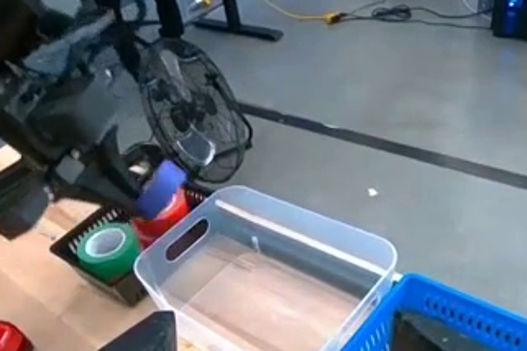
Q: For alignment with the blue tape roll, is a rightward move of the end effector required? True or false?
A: False.
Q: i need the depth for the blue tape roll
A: Approximately 52.3 centimetres.
